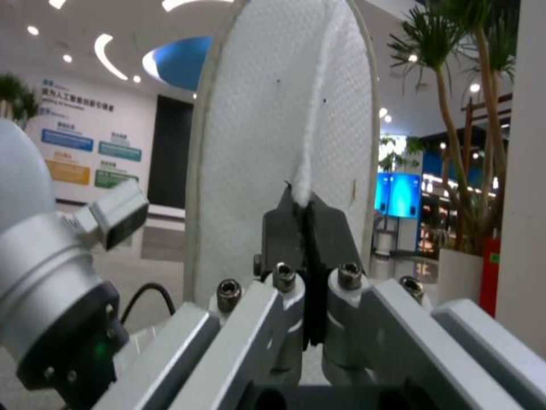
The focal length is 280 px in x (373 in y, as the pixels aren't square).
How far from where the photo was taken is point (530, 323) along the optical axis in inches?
48.97

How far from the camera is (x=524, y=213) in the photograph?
130.9 cm

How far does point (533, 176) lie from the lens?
1.286m

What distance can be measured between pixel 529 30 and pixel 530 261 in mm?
848

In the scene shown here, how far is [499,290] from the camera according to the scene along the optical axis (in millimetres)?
1365

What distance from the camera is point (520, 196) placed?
1327 mm

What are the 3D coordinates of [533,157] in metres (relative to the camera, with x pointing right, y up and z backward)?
(1.226, 0.175, -1.291)

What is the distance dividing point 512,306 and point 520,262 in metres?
0.162

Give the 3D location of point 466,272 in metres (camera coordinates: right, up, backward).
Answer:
(1.178, -0.301, -1.674)

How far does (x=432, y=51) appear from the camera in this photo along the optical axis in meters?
2.006

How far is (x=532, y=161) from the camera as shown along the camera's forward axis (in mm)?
1293

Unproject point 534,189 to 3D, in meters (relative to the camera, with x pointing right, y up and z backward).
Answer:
(1.217, 0.062, -1.280)

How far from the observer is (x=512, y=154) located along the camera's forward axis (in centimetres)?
133.1

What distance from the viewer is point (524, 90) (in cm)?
134.7
